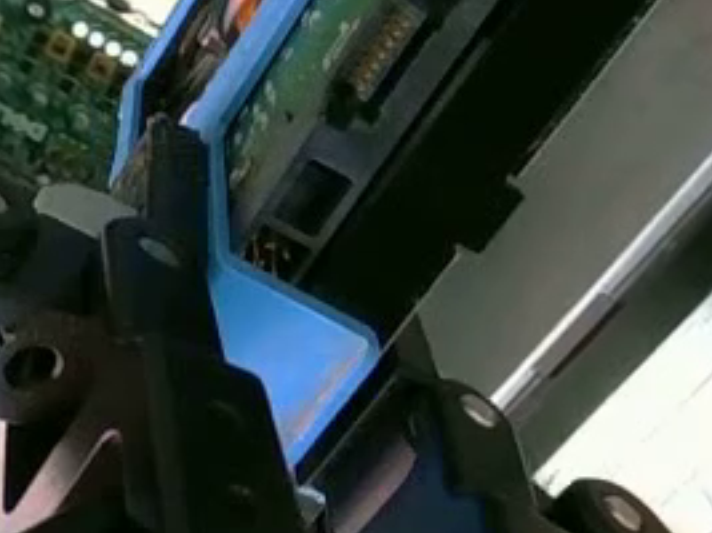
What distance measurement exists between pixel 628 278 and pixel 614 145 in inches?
3.37

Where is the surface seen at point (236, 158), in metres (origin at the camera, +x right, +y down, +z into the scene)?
(-0.018, -0.016, 0.155)

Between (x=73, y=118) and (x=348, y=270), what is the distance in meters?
0.313

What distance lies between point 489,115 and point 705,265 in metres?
0.198

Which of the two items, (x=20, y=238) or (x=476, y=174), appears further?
(x=476, y=174)

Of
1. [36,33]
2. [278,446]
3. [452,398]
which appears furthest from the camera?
[36,33]

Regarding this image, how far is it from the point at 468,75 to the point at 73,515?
0.074 meters

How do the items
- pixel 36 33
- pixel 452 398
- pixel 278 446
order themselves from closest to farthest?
pixel 278 446 < pixel 452 398 < pixel 36 33

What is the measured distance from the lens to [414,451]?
0.127 meters

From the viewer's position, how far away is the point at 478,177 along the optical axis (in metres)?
0.137

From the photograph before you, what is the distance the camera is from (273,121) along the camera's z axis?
0.483 ft

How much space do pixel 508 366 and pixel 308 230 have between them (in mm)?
212

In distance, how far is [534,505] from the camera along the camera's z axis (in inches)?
4.62

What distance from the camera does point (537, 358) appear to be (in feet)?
1.086

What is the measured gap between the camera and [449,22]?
13.0cm

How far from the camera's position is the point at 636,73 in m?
0.406

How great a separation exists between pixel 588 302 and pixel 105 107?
214mm

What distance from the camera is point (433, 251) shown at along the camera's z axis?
0.462ft

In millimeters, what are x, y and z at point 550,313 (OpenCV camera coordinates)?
(58, 15, 338)

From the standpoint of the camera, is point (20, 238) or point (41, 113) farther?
point (41, 113)

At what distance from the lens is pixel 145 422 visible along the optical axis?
0.286 ft

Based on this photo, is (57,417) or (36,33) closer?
(57,417)

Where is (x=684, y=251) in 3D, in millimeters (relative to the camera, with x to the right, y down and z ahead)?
(90, -4, 312)
